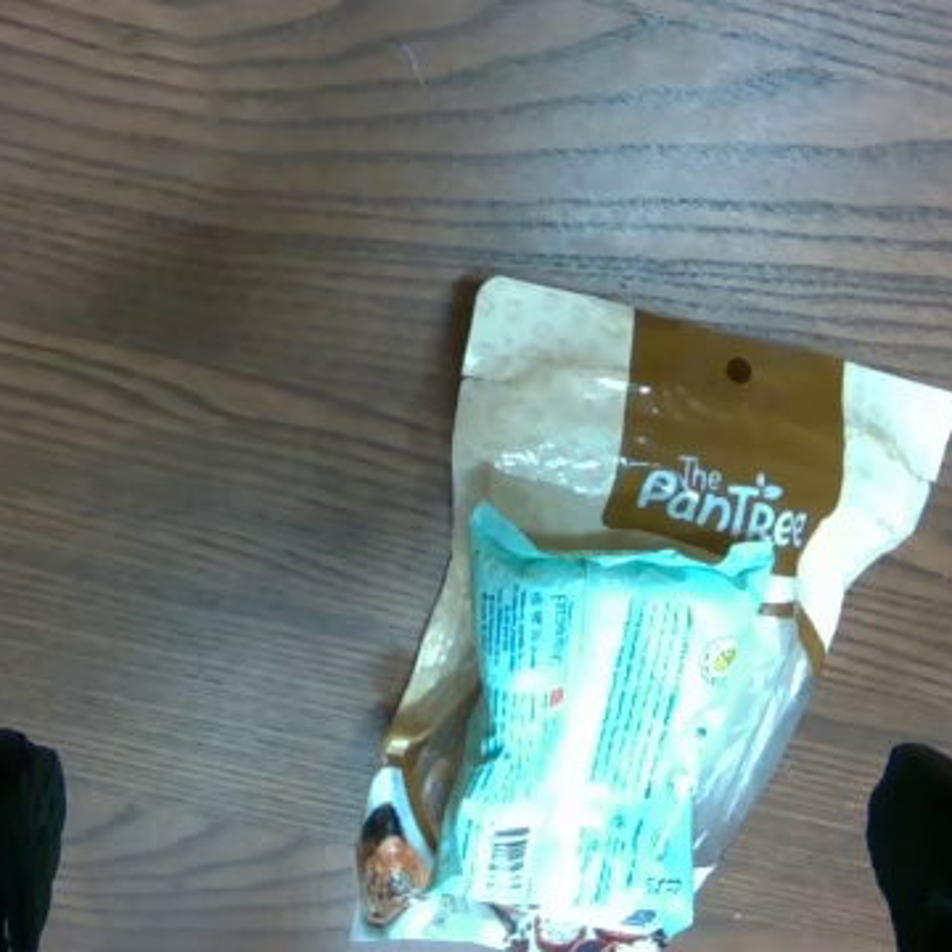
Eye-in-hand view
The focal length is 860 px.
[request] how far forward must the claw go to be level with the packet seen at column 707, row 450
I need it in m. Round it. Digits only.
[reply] 0.14
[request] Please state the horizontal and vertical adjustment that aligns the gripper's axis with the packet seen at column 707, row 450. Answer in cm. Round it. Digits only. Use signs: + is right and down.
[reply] 7, 2
